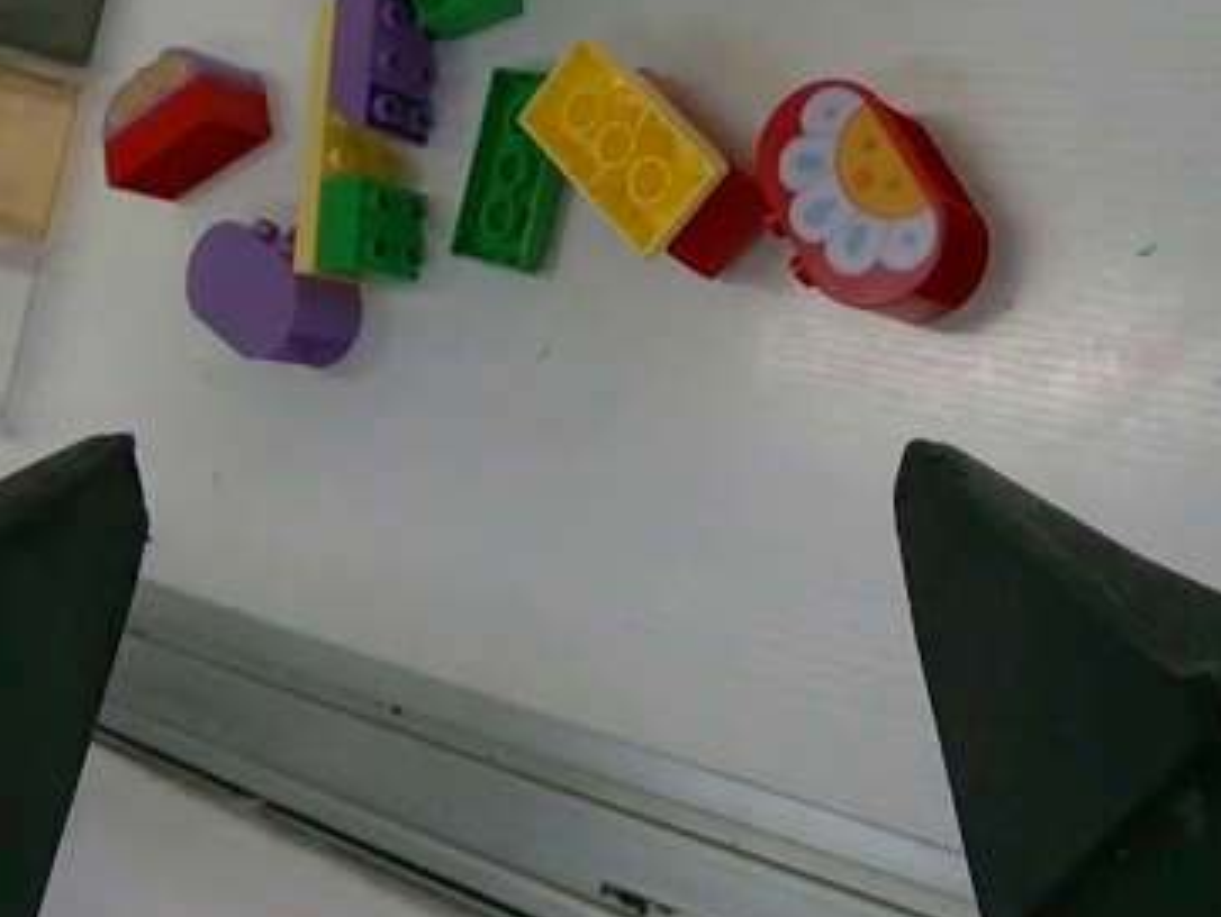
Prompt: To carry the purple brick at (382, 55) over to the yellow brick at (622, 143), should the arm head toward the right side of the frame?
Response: Yes.

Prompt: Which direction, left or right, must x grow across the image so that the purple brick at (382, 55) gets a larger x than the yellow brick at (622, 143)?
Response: Left.

